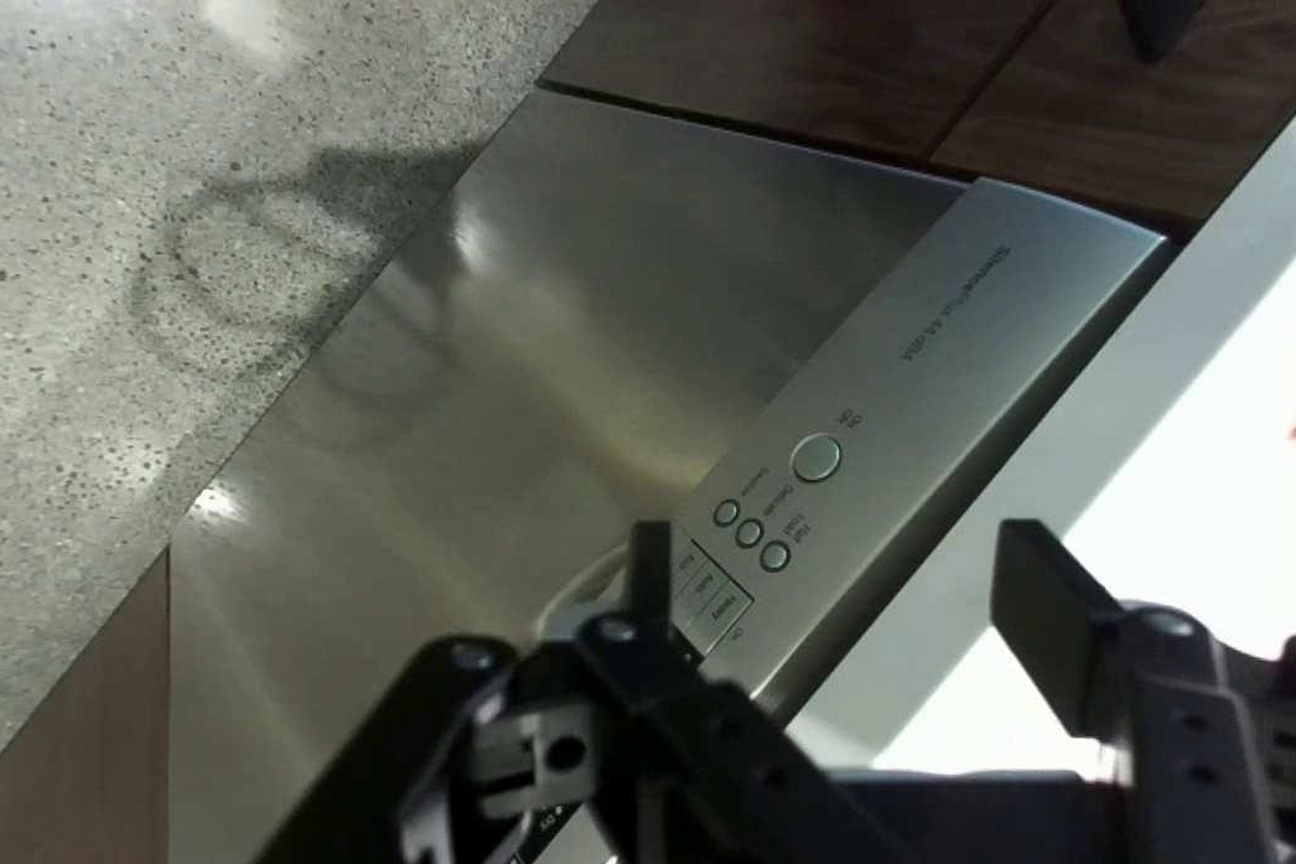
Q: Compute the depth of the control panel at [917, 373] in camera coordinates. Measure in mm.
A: It's 364 millimeters away.
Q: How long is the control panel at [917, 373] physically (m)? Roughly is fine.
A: 0.23 meters or so.
